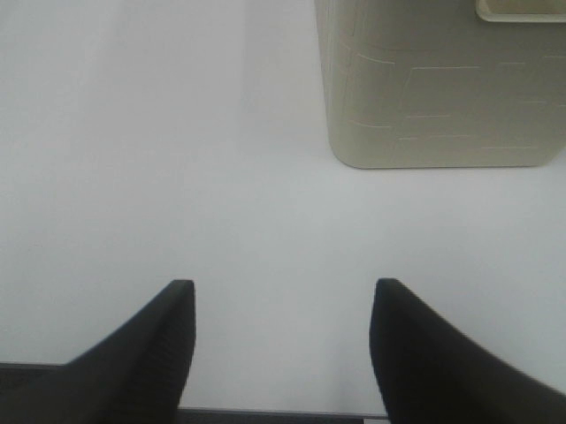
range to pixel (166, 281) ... 0.341 metres
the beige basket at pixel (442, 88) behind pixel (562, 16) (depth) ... 0.050 metres
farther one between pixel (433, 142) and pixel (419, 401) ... pixel (433, 142)
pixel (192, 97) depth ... 0.446 metres
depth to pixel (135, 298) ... 0.333 metres
